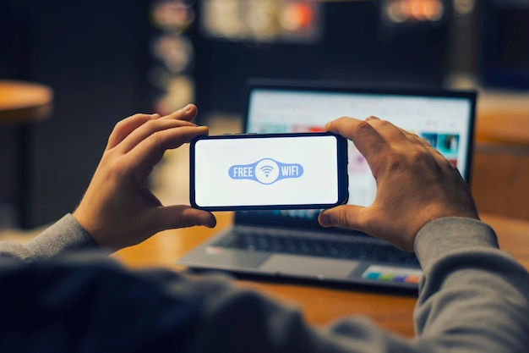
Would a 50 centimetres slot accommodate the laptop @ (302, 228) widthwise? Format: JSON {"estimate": true}
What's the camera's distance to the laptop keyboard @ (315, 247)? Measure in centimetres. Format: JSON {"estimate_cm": 142.0}
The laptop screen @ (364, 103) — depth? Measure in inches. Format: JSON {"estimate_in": 58.7}
